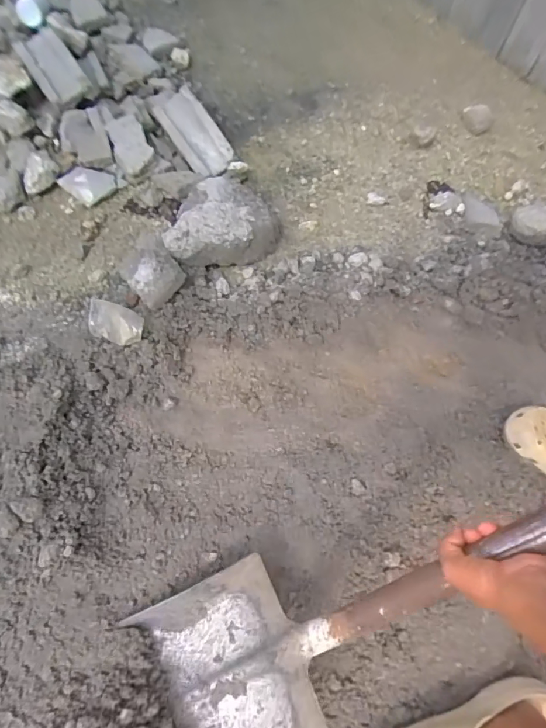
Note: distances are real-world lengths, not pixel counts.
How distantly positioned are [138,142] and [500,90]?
0.935 m

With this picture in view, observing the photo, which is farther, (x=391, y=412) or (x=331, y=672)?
(x=391, y=412)

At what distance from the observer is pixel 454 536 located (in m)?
0.428

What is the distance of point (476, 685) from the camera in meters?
0.618

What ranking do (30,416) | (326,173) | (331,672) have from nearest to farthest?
(331,672) < (30,416) < (326,173)

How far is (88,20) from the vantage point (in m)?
1.153

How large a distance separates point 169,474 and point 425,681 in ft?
1.568

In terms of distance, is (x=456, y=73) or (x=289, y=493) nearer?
(x=289, y=493)

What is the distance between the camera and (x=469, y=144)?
3.542 ft

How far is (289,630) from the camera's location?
0.554 meters

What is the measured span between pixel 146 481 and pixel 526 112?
4.244 feet

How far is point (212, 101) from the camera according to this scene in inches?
43.12

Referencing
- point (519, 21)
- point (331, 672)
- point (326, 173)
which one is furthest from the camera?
point (519, 21)

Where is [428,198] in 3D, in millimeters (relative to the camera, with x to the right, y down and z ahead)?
(348, -369, 984)

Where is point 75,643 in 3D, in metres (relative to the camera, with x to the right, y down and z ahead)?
(-0.264, 0.375, 0.591)

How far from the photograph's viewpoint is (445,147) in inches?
42.05

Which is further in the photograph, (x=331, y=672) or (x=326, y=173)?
(x=326, y=173)

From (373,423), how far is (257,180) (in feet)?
2.017

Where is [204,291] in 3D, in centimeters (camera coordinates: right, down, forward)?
(-13.0, -13.8, 84.2)

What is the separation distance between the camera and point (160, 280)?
78.3 centimetres

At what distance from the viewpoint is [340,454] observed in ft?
2.469

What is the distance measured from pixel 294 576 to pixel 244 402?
0.293m

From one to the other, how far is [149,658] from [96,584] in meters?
0.123
